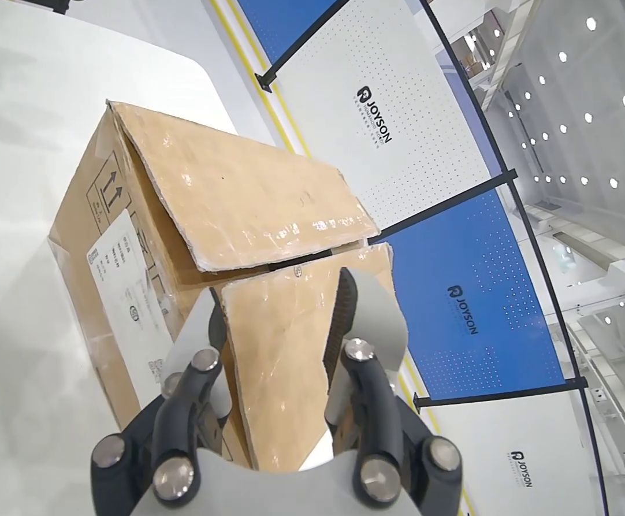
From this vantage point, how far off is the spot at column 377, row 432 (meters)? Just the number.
0.064
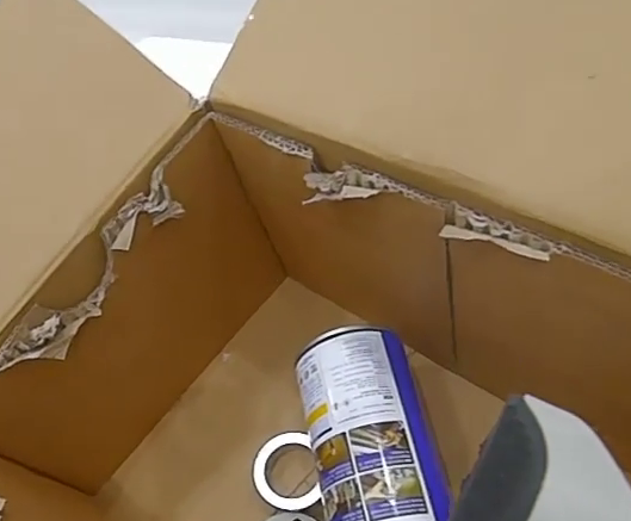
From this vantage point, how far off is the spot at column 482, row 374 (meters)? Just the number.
0.348
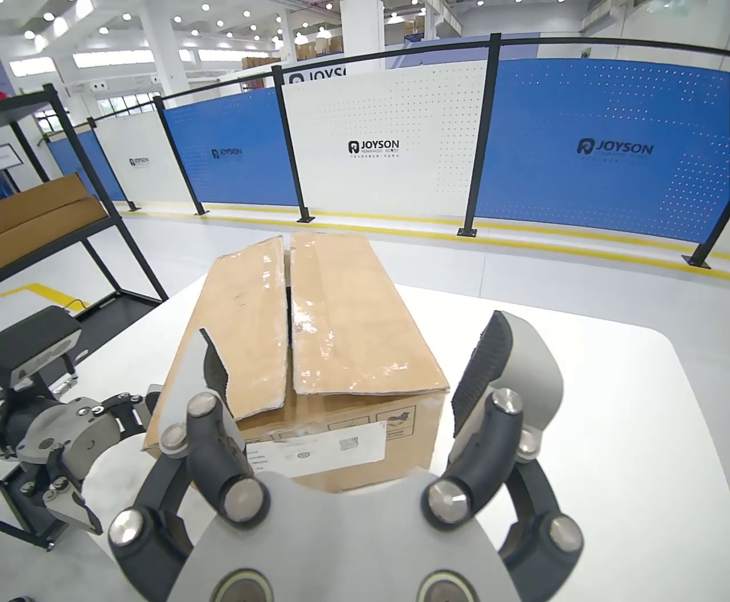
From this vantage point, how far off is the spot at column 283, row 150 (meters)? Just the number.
2.231
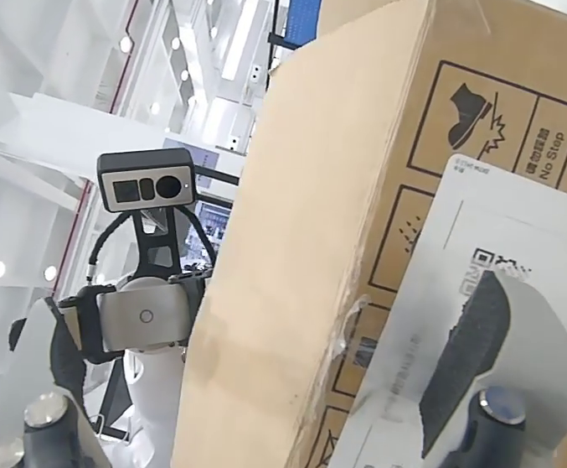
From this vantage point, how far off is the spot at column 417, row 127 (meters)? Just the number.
0.125
